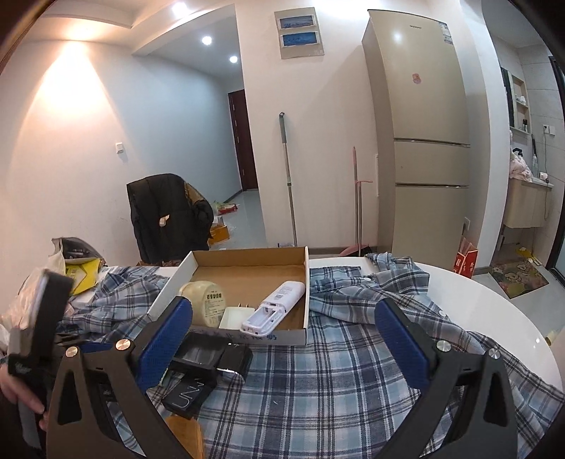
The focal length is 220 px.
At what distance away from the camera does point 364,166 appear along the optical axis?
1456mm

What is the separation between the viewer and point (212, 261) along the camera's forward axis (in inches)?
16.87

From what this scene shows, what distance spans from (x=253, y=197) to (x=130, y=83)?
283.0cm

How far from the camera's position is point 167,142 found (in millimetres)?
2200

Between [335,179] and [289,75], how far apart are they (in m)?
0.877

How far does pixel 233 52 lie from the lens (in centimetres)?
221.4

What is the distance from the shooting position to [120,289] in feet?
1.162

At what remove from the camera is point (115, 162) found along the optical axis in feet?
4.873

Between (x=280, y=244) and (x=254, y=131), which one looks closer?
(x=254, y=131)

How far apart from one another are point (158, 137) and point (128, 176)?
665mm

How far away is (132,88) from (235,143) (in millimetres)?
2689

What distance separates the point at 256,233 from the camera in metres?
2.428

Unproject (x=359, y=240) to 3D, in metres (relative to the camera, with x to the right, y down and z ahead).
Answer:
(0.554, 0.032, 1.474)

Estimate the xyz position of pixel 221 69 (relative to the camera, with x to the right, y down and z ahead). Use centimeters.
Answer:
(-102.2, -285.5, 281.5)

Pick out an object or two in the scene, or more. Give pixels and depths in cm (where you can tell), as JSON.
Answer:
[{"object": "black slim box", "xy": [189, 390], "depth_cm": 17.4}, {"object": "white adapter", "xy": [235, 316], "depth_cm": 28.6}, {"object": "yellow bag", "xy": [83, 274]}, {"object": "black jacket", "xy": [166, 215], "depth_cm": 135.8}, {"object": "black framed case", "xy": [203, 355], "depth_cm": 24.9}, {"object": "white round table", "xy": [494, 311]}]

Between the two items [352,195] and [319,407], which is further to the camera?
[352,195]

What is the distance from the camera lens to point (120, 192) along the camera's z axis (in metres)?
1.587

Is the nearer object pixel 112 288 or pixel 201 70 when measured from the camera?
pixel 112 288
